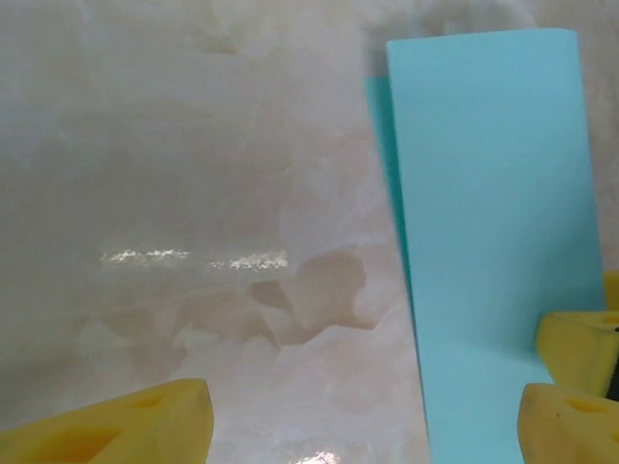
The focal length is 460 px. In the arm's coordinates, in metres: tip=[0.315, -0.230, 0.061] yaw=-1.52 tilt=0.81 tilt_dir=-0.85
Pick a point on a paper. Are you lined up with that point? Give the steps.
Paper: pixel (494, 199)
Where the gripper would land, going straight down: (262, 357)
Gap right in the image: about 0.077 m
Gap up in the image: about 0.048 m
Image right, in the arm's axes = (cos(yaw), sin(yaw)) = (cos(-1.52), sin(-1.52)) = (0.051, -0.999)
Image up, in the arm's axes = (-sin(yaw), cos(yaw)) = (0.999, 0.051)
Move = gap right * image right + gap up * image up = 0.077 * (0.051, -0.999) + 0.048 * (0.999, 0.051) = (0.052, -0.074) m
Goal = tip + move = (0.315, -0.230) + (0.052, -0.074) = (0.367, -0.304) m
Distance to move = sqrt(0.052^2 + (-0.074)^2) = 0.090 m
Lined up (within 0.02 m)? 0.090 >= 0.02, so no
